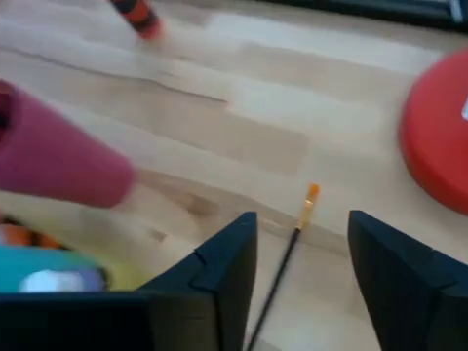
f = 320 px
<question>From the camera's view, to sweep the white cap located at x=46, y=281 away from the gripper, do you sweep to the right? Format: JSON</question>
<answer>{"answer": "no"}</answer>
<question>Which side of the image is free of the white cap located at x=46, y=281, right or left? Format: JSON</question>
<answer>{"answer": "right"}</answer>
